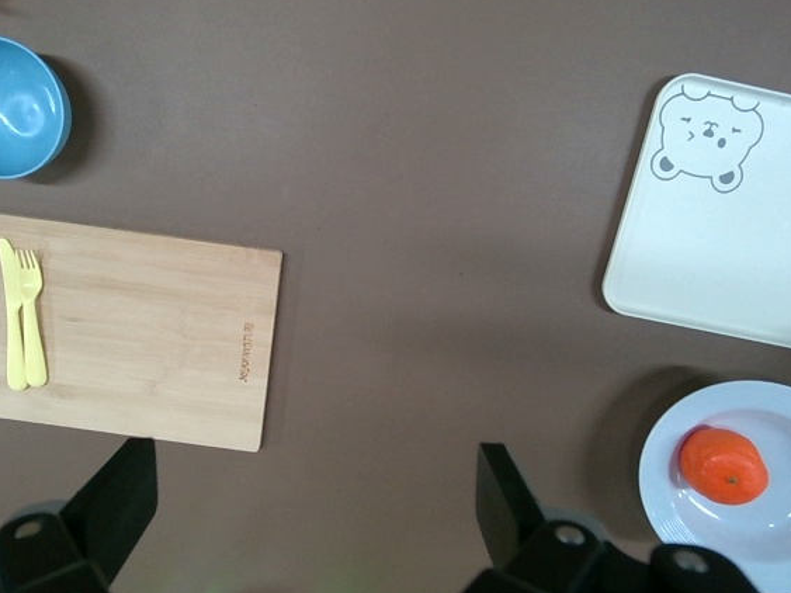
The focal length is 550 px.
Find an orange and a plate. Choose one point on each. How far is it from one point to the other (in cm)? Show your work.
Orange: pixel (724, 467), depth ≈ 60.6 cm
Plate: pixel (679, 505), depth ≈ 65.0 cm
Offset across the image ≈ 6.6 cm
Depth offset = 65.0 - 60.6 = 4.4 cm
Straight-line distance = sqrt(offset across the image^2 + depth offset^2) = sqrt(6.6^2 + 4.4^2) = 7.9 cm
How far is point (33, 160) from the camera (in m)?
0.56
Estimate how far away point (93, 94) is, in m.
0.57
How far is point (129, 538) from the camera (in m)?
0.14
